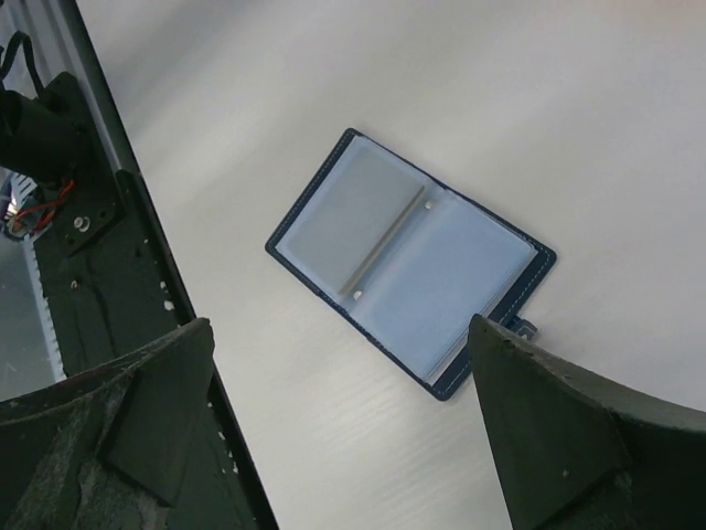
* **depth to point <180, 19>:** 399 mm.
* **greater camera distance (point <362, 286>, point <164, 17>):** Point <164, 17>.
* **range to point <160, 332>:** 323 mm.
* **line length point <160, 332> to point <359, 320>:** 161 mm.
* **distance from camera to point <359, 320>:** 262 mm.
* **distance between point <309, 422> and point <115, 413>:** 196 mm.
